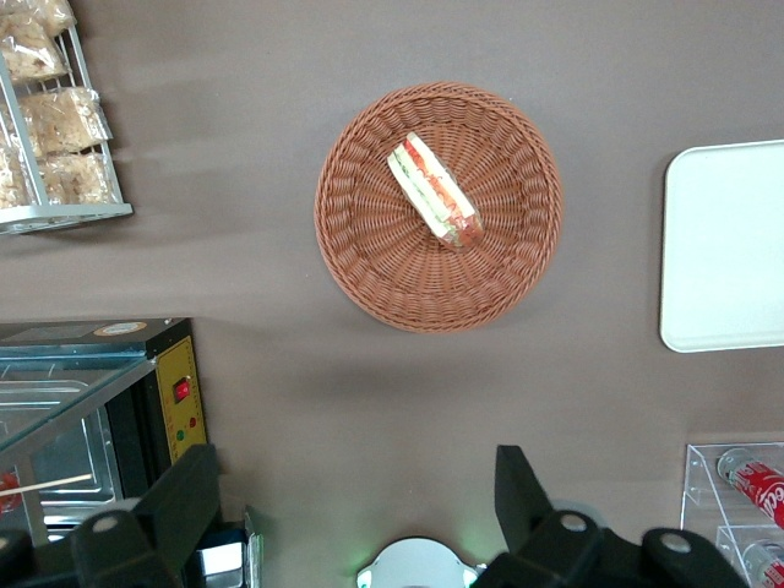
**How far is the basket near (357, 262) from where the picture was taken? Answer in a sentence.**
The basket near (357, 262) appears at a camera distance of 24.2 in.

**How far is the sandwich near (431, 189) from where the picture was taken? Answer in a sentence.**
The sandwich near (431, 189) appears at a camera distance of 20.3 in.

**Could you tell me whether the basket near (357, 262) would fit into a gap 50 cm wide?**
Yes

